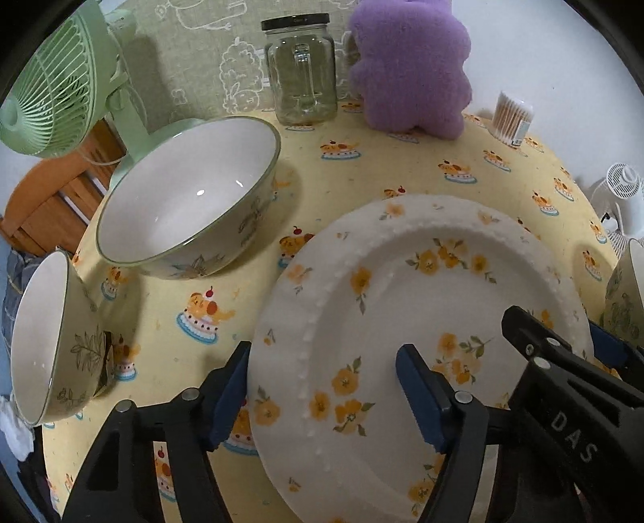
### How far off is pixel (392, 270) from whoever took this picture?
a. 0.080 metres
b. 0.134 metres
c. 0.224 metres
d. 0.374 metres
b.

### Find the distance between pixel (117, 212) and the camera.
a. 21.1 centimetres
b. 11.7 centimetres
b.

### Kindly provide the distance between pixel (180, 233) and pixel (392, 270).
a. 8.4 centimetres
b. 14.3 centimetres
b.

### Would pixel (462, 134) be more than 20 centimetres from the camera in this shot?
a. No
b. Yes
b.

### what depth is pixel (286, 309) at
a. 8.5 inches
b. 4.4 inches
b.

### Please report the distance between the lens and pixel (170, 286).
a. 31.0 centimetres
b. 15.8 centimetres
b.

